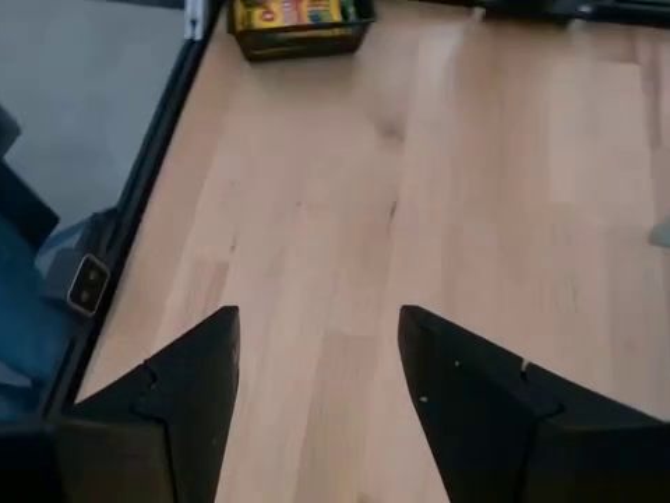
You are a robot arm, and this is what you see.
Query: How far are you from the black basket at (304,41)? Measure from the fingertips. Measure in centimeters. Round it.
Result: 44
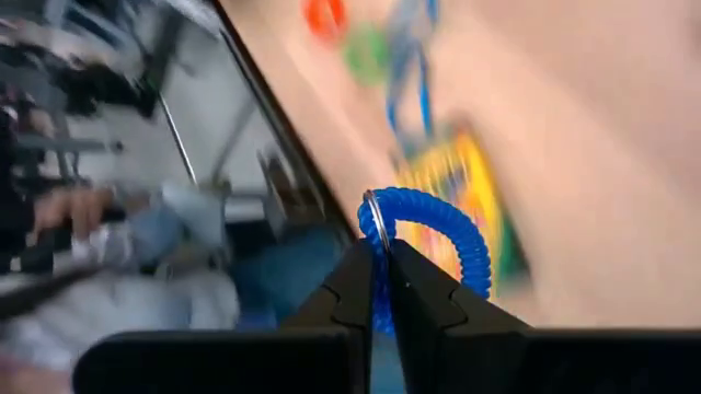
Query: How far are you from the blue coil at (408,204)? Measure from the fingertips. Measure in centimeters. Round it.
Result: 2
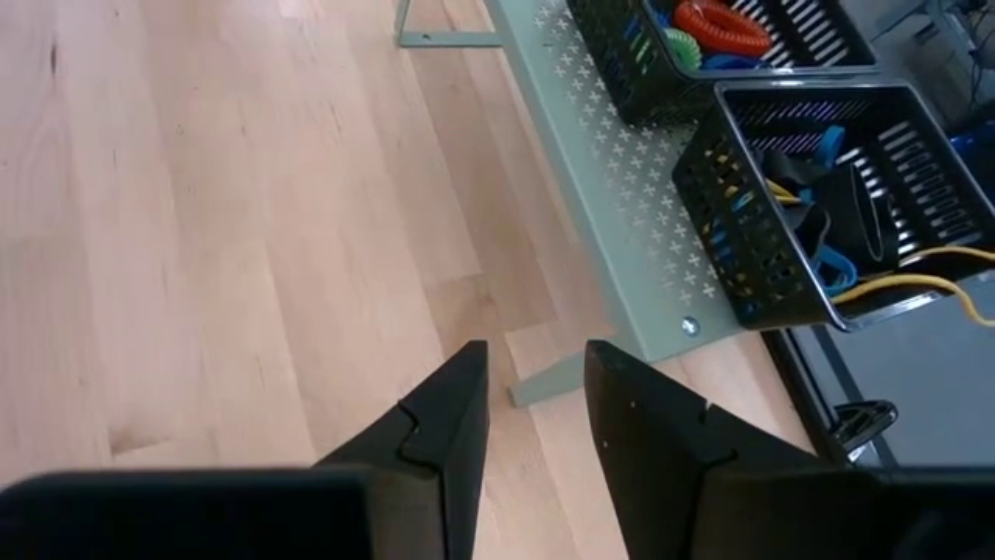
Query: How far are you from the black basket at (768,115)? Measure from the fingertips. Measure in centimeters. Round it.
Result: 21
